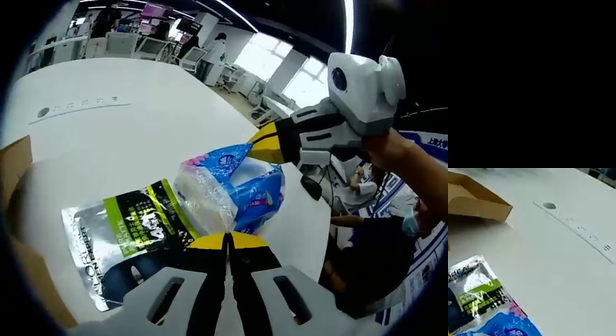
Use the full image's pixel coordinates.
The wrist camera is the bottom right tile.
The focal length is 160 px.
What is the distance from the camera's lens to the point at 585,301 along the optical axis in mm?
259

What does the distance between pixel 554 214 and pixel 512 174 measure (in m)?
0.38

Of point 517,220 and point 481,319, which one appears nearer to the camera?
point 481,319

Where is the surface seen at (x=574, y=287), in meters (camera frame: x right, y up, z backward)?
(0.076, -0.063, -0.279)

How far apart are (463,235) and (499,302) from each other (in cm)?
18.9

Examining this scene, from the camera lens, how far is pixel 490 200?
1.331 ft

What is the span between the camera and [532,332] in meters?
0.12

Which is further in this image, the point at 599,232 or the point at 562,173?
the point at 562,173

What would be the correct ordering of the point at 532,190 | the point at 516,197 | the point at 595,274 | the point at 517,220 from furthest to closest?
the point at 532,190 → the point at 516,197 → the point at 517,220 → the point at 595,274

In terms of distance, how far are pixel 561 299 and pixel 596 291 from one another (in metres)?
0.07

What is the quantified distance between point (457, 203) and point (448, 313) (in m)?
0.18

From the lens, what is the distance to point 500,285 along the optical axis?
0.26 metres

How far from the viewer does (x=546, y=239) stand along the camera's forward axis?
367 mm

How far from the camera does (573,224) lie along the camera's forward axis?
43.1 centimetres

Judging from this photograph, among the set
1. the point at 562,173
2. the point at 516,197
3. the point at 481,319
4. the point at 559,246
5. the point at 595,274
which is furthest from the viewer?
the point at 562,173

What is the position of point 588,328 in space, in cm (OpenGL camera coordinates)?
(8.8, -11.7, -22.3)

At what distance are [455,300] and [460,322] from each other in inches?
1.47

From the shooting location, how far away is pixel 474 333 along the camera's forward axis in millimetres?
120

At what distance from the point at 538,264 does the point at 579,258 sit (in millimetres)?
92

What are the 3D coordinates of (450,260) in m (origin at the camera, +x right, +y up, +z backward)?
(-0.158, -0.010, -0.290)

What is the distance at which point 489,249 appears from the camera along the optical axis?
32.1 centimetres

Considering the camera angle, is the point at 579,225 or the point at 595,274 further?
the point at 579,225

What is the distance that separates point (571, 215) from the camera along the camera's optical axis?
46.8 cm
